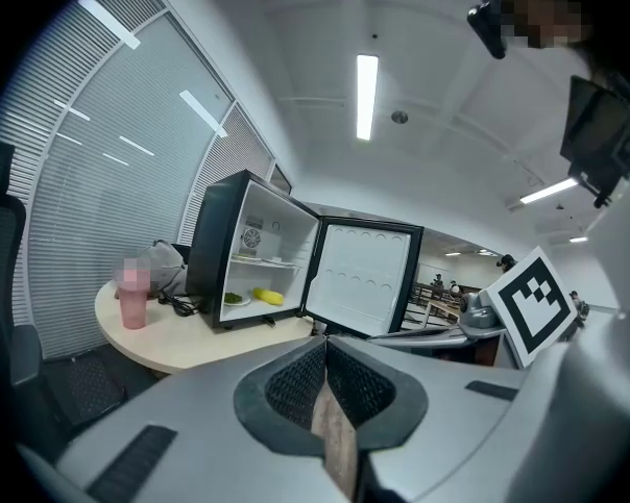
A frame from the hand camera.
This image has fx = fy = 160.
At which pixel can you see the corn, and how far away, in metres? Answer in JSON.
Answer: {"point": [266, 295], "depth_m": 0.629}
